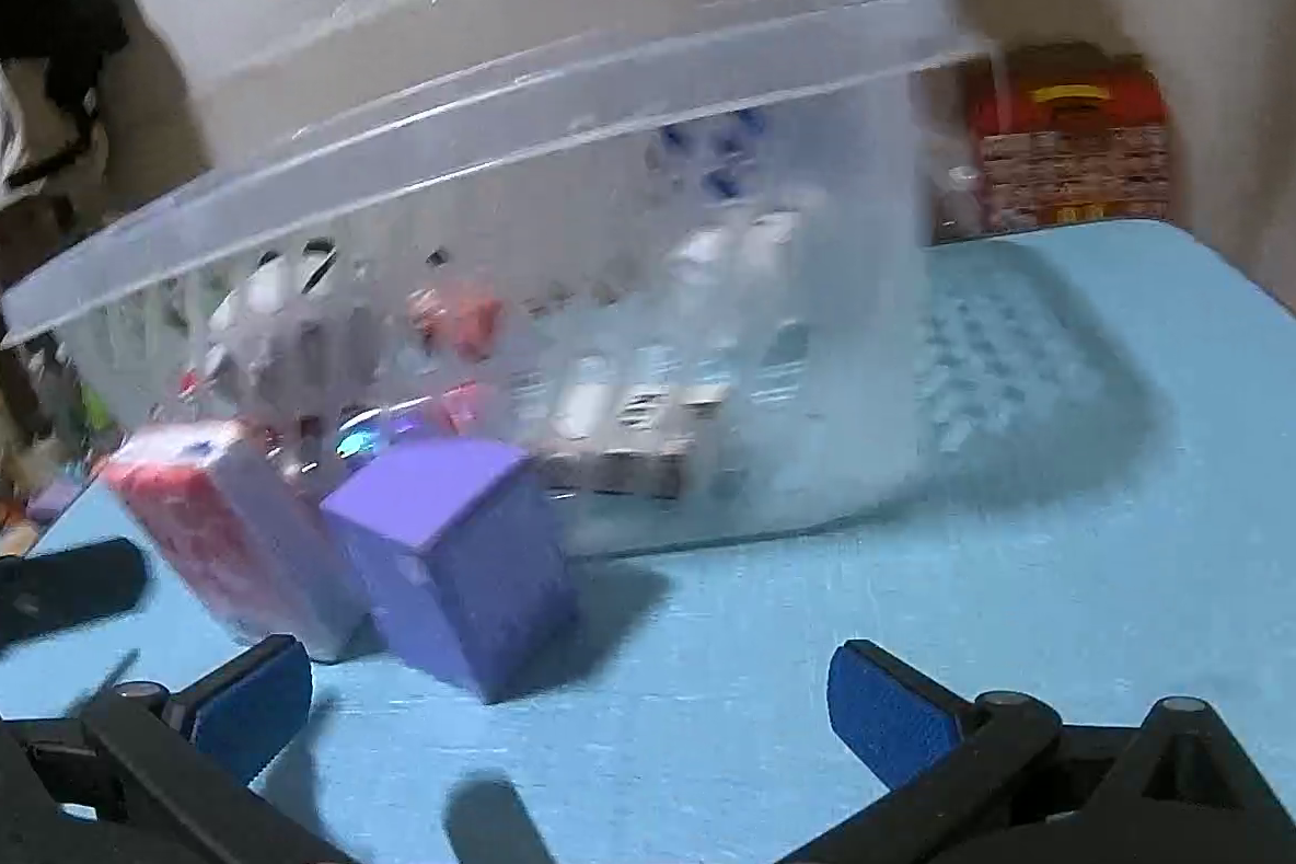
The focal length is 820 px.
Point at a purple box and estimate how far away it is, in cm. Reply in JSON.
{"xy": [444, 528], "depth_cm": 17.0}
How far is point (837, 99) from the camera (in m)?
0.149
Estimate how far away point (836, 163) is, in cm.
15.8
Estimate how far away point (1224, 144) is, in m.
0.754
